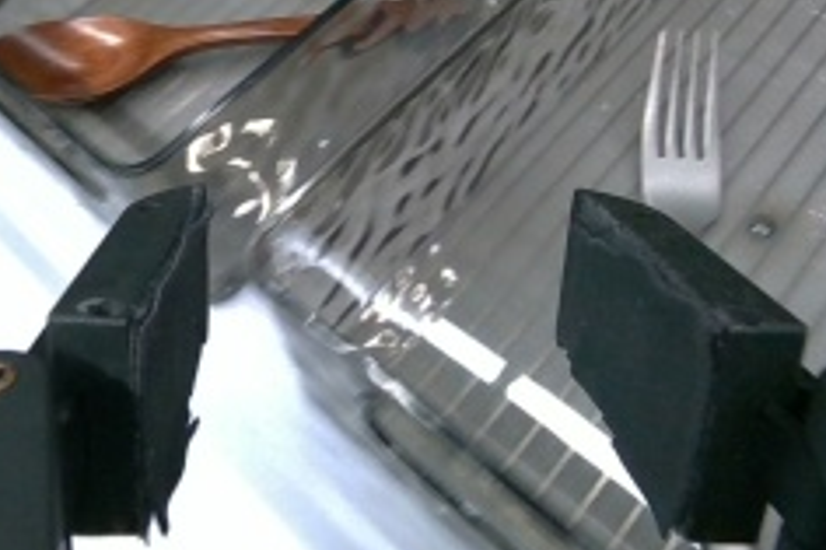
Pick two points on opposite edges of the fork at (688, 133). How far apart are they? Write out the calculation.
Physical size ≈ 2.3 cm
Endpoints: (642, 133), (715, 133)
Apparent size = 715 − 642 = 73 px
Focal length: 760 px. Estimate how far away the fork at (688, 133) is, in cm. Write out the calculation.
Depth = focal length × physical size / apparent size = 760 × 2.3 / 73 = 23.9 cm
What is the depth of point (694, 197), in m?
0.23
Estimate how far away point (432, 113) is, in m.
0.19
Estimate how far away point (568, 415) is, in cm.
20.6
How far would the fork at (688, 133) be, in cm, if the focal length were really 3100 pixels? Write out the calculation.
Depth = focal length × physical size / apparent size = 3100 × 2.3 / 73 = 97.7 cm
